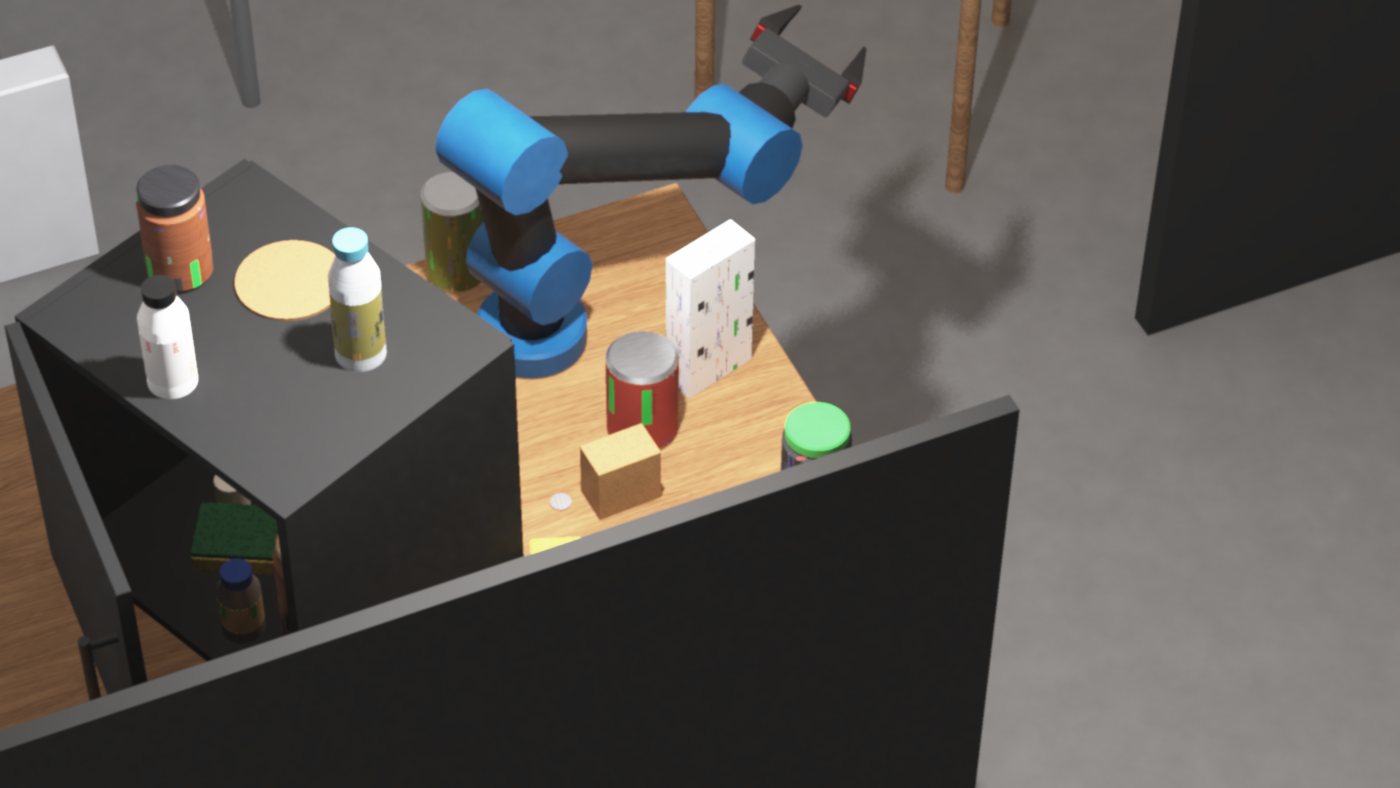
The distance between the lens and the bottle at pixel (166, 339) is 10 ft.
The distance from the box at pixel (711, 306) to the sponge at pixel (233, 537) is 2 ft.
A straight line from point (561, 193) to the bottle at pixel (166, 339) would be 7 ft long.
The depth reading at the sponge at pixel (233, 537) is 11 ft.
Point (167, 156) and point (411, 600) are 7 ft apart.
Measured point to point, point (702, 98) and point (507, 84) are 6 ft apart.
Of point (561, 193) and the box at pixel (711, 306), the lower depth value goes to the box at pixel (711, 306).
